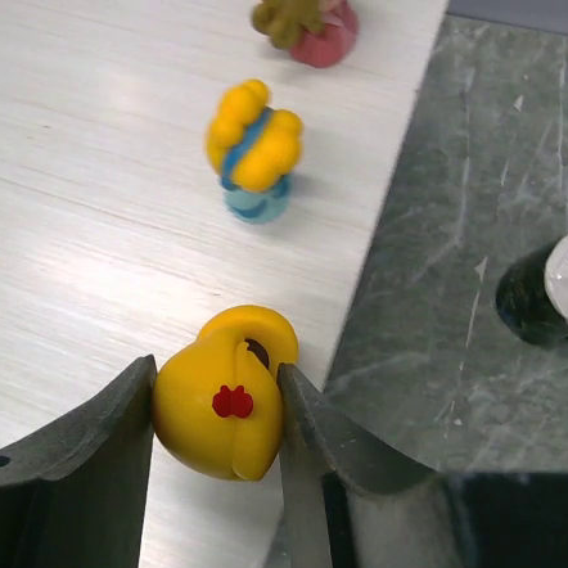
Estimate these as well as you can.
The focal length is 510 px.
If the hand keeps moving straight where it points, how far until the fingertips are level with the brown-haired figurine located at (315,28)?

Around 11.9 cm forward.

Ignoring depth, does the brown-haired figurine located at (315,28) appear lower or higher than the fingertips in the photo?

In the photo, the brown-haired figurine located at (315,28) appears higher than the fingertips.

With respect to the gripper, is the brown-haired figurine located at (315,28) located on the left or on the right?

Right.

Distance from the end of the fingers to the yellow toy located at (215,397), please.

Distance is 3.1 cm.

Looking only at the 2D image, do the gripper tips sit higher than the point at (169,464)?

Yes.

